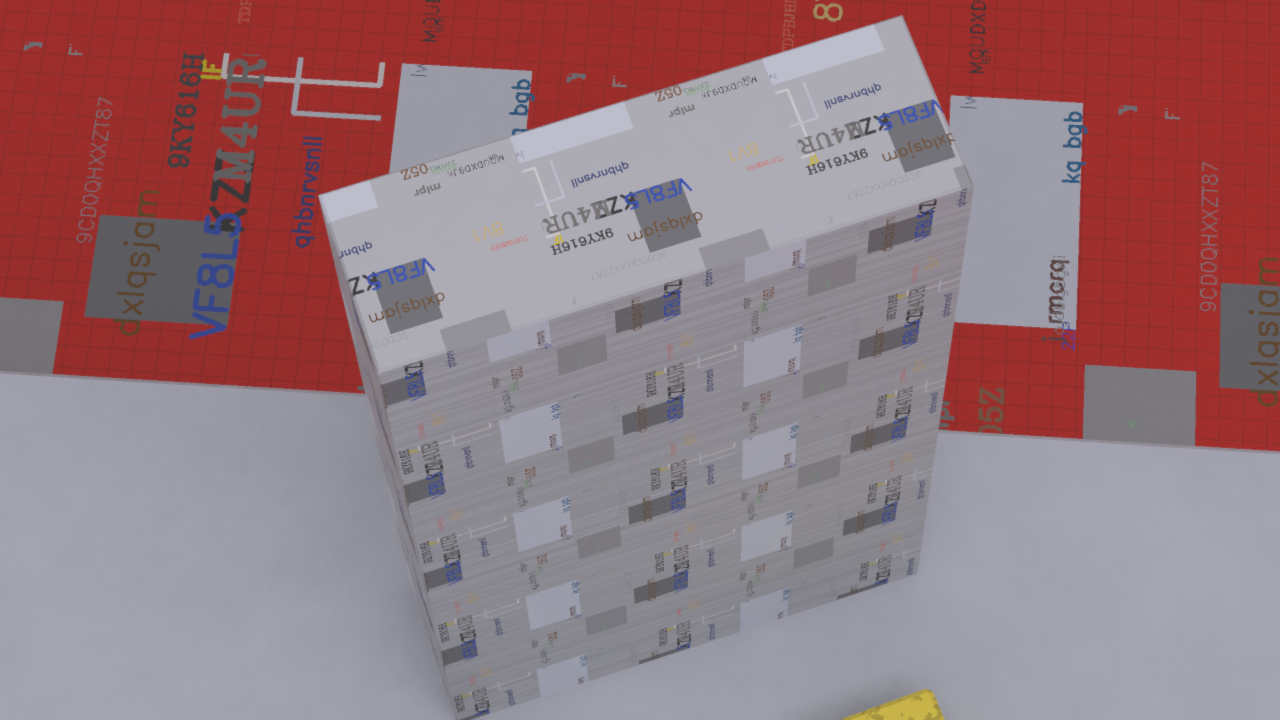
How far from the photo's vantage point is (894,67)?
101.6cm

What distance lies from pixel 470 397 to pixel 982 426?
122.4 cm

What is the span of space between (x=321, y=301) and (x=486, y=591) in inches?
43.73

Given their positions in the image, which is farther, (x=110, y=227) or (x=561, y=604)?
(x=110, y=227)

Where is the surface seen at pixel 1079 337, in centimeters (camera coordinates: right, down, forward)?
(27.9, -1.4, 223.6)

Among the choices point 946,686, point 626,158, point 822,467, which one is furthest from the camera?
point 946,686

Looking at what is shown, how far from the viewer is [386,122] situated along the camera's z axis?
230.8 cm

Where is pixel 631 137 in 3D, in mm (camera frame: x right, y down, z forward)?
(-2, -64, 1009)

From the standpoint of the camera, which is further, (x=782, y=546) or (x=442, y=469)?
(x=782, y=546)

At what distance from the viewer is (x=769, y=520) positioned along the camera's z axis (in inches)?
46.91

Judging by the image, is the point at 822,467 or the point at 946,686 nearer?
the point at 822,467

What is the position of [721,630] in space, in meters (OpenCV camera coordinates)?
(0.030, 0.098, 1.278)

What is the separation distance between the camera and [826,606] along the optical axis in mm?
1290

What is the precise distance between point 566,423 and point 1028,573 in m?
0.294

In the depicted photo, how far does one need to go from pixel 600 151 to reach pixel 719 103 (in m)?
0.037

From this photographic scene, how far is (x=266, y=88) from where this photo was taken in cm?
232.0

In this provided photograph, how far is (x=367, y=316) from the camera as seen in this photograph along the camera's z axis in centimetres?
98.8

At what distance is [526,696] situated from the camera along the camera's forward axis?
1.272 meters

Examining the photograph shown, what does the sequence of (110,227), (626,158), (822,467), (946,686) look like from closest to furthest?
(626,158)
(822,467)
(946,686)
(110,227)

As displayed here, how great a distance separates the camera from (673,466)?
111.8cm

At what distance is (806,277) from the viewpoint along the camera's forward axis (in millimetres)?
1020

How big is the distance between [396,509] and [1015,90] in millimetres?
1183
